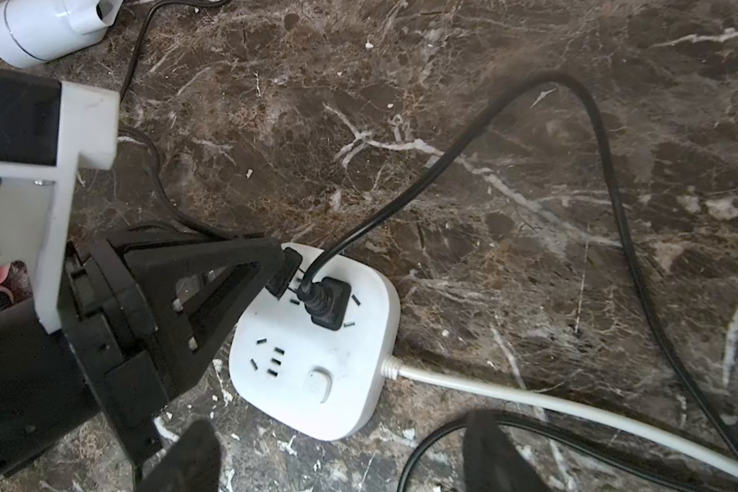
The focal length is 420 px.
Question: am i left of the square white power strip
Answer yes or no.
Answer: no

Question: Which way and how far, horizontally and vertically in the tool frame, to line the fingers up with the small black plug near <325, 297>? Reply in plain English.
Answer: Move 0.009 m left and 0.068 m down.

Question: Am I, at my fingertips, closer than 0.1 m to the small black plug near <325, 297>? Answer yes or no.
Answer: no

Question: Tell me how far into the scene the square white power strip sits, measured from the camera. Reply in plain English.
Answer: Around 0.249 m.

